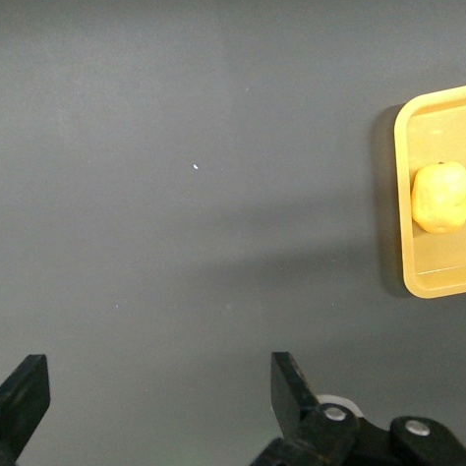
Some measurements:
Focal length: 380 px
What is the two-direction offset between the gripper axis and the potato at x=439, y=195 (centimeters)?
Right: 31.5 cm; up: 8.3 cm.
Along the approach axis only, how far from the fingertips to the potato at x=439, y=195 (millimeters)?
~297 mm.
